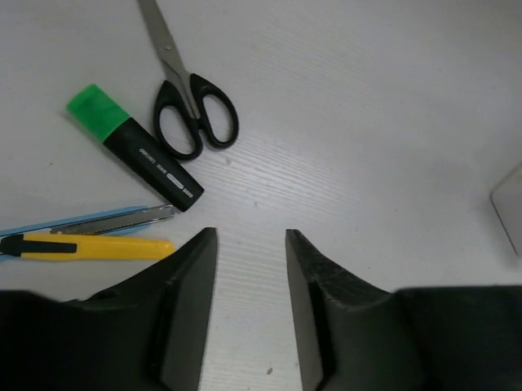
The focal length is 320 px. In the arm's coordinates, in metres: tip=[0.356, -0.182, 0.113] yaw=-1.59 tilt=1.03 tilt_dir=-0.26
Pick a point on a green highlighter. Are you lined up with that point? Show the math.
Green highlighter: pixel (134, 147)
Where the gripper would land if it went straight down: (208, 233)
Gap right in the image ≈ -0.054 m
Gap up in the image ≈ 0.059 m
Image right, in the arm's axes = (cos(yaw), sin(yaw)) = (cos(-1.59), sin(-1.59)) = (-0.019, -1.000)
Image up, in the arm's axes = (-sin(yaw), cos(yaw)) = (1.000, -0.019)
Move = gap right × image right + gap up × image up = -0.054 × (-0.019, -1.000) + 0.059 × (1.000, -0.019) = (0.060, 0.053) m
New position = tip + move = (0.356, -0.182) + (0.060, 0.053) = (0.416, -0.129) m
Length of the move = √(0.060² + 0.053²) = 0.080 m
Lined up (within 0.02 m)? 0.080 ≥ 0.02, so no
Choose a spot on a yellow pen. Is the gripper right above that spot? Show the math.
Yellow pen: pixel (90, 247)
Where the gripper would land if it went straight down: (208, 233)
Gap right in the image ≈ -0.079 m
Gap up in the image ≈ -0.008 m
Image right, in the arm's axes = (cos(yaw), sin(yaw)) = (cos(-1.59), sin(-1.59)) = (-0.019, -1.000)
Image up, in the arm's axes = (-sin(yaw), cos(yaw)) = (1.000, -0.019)
Move = gap right × image right + gap up × image up = -0.079 × (-0.019, -1.000) + (-0.008) × (1.000, -0.019) = (-0.006, 0.079) m
New position = tip + move = (0.356, -0.182) + (-0.006, 0.079) = (0.350, -0.103) m
Length of the move = √((-0.006)² + 0.079²) = 0.079 m
Lined up (within 0.02 m)? 0.079 ≥ 0.02, so no
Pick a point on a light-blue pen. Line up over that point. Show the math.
Light-blue pen: pixel (49, 225)
Where the gripper would land if it went straight down: (208, 233)
Gap right in the image ≈ -0.105 m
Gap up in the image ≈ 0.007 m
Image right, in the arm's axes = (cos(yaw), sin(yaw)) = (cos(-1.59), sin(-1.59)) = (-0.019, -1.000)
Image up, in the arm's axes = (-sin(yaw), cos(yaw)) = (1.000, -0.019)
Move = gap right × image right + gap up × image up = -0.105 × (-0.019, -1.000) + 0.007 × (1.000, -0.019) = (0.009, 0.105) m
New position = tip + move = (0.356, -0.182) + (0.009, 0.105) = (0.365, -0.077) m
Length of the move = √(0.009² + 0.105²) = 0.105 m
Lined up before moving (within 0.02 m)? 0.105 ≥ 0.02, so no
